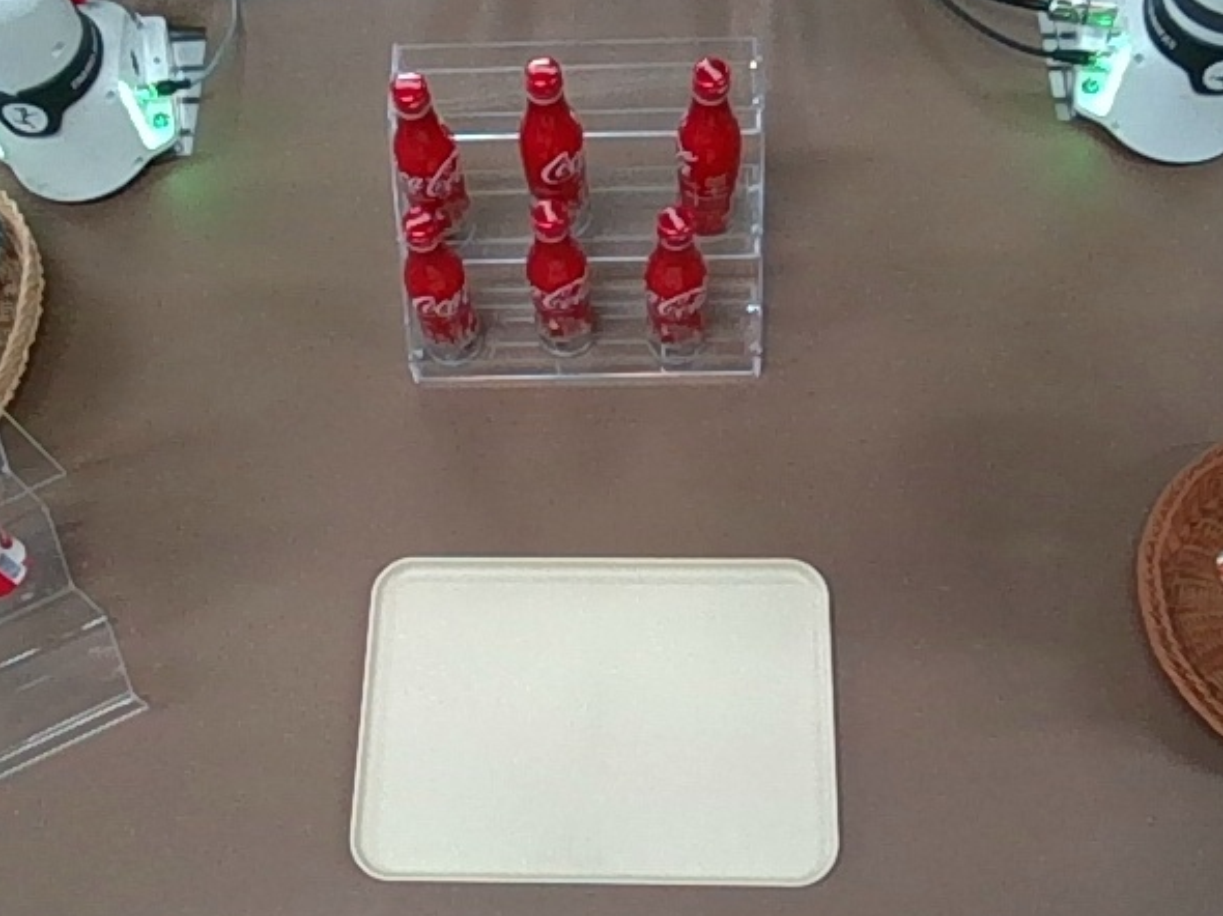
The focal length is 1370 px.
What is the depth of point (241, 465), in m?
1.183
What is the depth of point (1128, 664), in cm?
107.7
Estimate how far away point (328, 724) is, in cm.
108.9
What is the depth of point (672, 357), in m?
1.193
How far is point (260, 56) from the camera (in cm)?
134.9
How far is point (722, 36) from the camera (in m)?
1.326
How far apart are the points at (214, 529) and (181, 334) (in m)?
0.199
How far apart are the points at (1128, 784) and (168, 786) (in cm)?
74.4
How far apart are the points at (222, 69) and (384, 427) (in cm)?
43.7
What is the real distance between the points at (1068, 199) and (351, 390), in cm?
66.8
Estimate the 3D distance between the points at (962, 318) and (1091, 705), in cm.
35.5
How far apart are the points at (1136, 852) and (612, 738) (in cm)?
40.2
